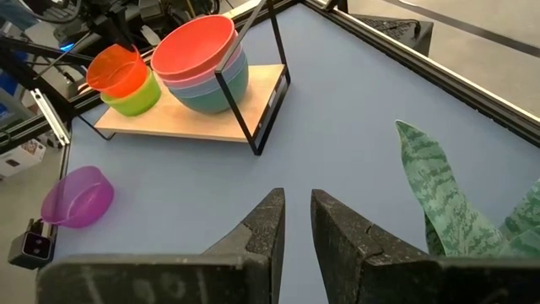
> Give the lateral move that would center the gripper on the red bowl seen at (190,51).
15.7 cm left
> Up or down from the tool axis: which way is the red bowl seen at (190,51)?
Up
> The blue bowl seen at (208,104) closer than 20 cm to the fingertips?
No
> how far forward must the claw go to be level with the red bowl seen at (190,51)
40.9 cm
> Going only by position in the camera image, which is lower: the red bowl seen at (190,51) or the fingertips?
The fingertips
